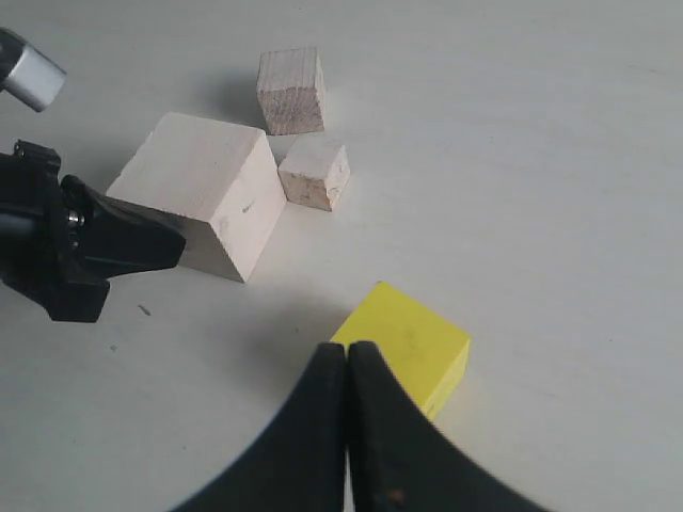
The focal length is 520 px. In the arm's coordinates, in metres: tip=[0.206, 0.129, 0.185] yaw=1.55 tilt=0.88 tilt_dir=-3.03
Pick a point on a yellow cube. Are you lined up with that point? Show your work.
Yellow cube: pixel (425, 351)
Going straight down, the gripper lands at: (390, 473)
Gap right in the image ≈ 0.023 m
Gap up in the image ≈ 0.052 m
Image right, in the arm's axes = (cos(yaw), sin(yaw)) = (cos(1.55), sin(1.55)) = (0.021, 1.000)
Image up, in the arm's axes = (-sin(yaw), cos(yaw)) = (-1.000, 0.021)
Move = gap right × image right + gap up × image up = 0.023 × (0.021, 1.000) + 0.052 × (-1.000, 0.021) = (-0.052, 0.024) m
Goal = tip + move = (0.206, 0.129) + (-0.052, 0.024) = (0.154, 0.153) m
Length of the move = √((-0.052)² + 0.024²) = 0.057 m
Lined up (within 0.02 m)? 0.057 ≥ 0.02, so no
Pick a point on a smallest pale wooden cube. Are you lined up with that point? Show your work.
Smallest pale wooden cube: pixel (314, 171)
Going straight down, the gripper lands at: (390, 473)
Gap right in the image ≈ -0.046 m
Gap up in the image ≈ 0.198 m
Image right, in the arm's axes = (cos(yaw), sin(yaw)) = (cos(1.55), sin(1.55)) = (0.021, 1.000)
Image up, in the arm's axes = (-sin(yaw), cos(yaw)) = (-1.000, 0.021)
Move = gap right × image right + gap up × image up = -0.046 × (0.021, 1.000) + 0.198 × (-1.000, 0.021) = (-0.199, -0.042) m
Goal = tip + move = (0.206, 0.129) + (-0.199, -0.042) = (0.007, 0.087) m
Length of the move = √((-0.199)² + (-0.042)²) = 0.203 m
Lined up (within 0.02 m)? 0.203 ≥ 0.02, so no
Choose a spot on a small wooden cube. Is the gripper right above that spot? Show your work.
Small wooden cube: pixel (205, 173)
Going straight down, the gripper lands at: (390, 473)
Gap right in the image ≈ -0.110 m
Gap up in the image ≈ 0.173 m
Image right, in the arm's axes = (cos(yaw), sin(yaw)) = (cos(1.55), sin(1.55)) = (0.021, 1.000)
Image up, in the arm's axes = (-sin(yaw), cos(yaw)) = (-1.000, 0.021)
Move = gap right × image right + gap up × image up = -0.110 × (0.021, 1.000) + 0.173 × (-1.000, 0.021) = (-0.175, -0.106) m
Goal = tip + move = (0.206, 0.129) + (-0.175, -0.106) = (0.031, 0.023) m
Length of the move = √((-0.175)² + (-0.106)²) = 0.205 m
Lined up (within 0.02 m)? 0.205 ≥ 0.02, so no
